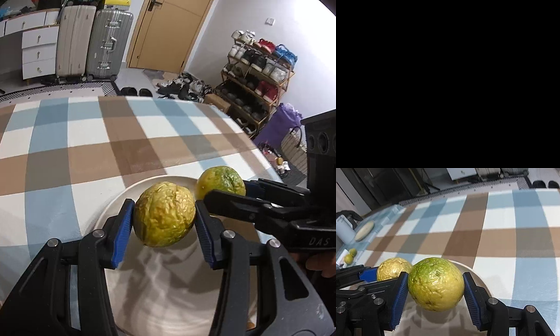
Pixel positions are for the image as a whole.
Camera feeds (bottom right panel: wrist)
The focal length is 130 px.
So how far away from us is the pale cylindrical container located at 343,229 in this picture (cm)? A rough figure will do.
91
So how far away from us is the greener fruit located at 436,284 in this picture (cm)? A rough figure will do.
9
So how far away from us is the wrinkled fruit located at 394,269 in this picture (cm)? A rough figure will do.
15
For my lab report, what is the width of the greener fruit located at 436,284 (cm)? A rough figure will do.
5
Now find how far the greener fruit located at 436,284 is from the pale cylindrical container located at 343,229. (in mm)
1120
